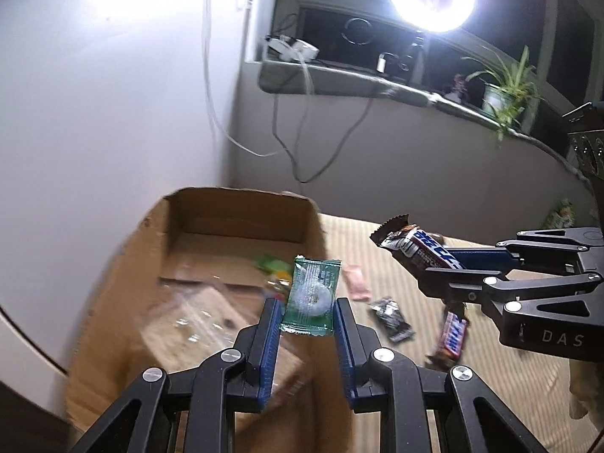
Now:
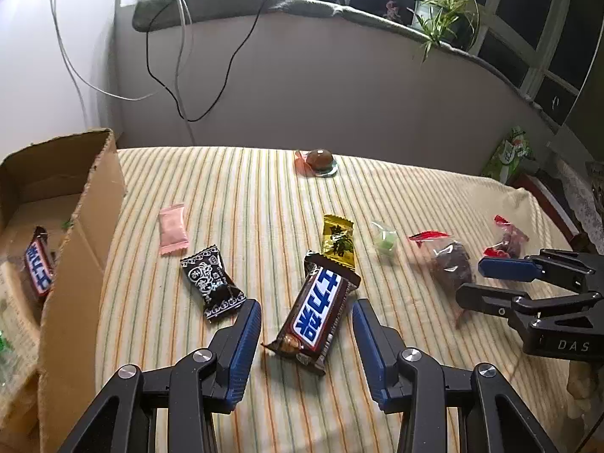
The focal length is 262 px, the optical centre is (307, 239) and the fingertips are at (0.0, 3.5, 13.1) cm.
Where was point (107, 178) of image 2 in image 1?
[318, 239]
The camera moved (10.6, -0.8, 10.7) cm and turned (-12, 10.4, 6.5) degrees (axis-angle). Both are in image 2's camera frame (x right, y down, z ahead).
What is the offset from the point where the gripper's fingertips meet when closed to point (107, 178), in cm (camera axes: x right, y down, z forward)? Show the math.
In image 1: (318, 239)
Lens distortion: too large to triangulate
Depth ≈ 14.6 cm
Right of the camera ≈ -14.6 cm
Down from the camera ≈ -4.4 cm
From the fingertips = (right, down, depth) − fingertips = (-14.6, -4.4, 14.6) − (0.0, 3.5, 13.1) = (-14.6, -7.9, 1.5) cm
Would the fingertips close on that exact spot? no
